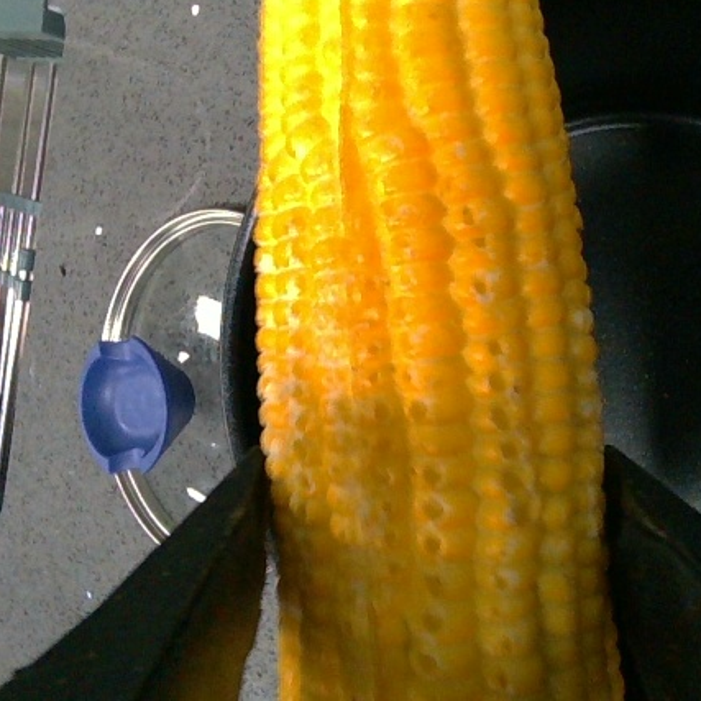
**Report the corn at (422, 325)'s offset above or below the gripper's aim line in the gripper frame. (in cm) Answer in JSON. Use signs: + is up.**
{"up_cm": 2.9}

